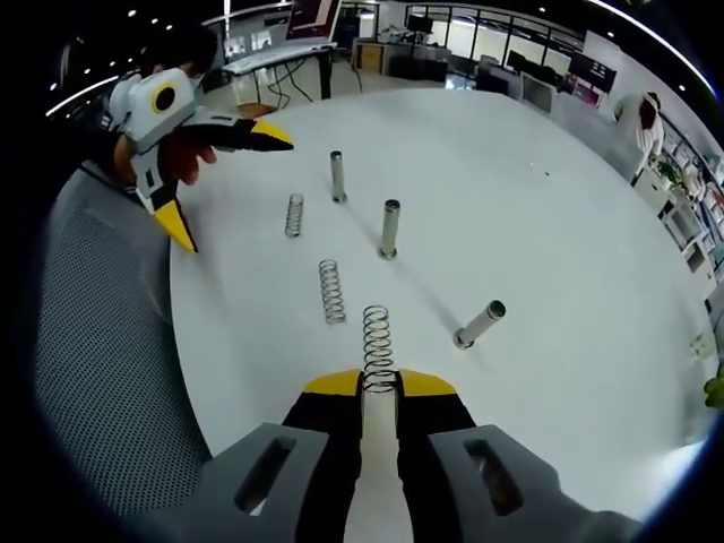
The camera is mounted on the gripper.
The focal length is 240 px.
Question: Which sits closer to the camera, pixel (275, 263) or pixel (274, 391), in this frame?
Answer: Pixel (274, 391)

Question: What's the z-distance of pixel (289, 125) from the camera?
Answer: Roughly 40.6 cm

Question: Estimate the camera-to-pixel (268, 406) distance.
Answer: Roughly 13.9 cm

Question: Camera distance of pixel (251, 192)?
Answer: Roughly 27.3 cm

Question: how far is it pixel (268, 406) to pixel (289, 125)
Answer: Roughly 48.2 cm

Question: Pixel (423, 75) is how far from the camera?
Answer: Roughly 333.9 cm

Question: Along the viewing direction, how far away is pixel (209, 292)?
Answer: Roughly 19.0 cm

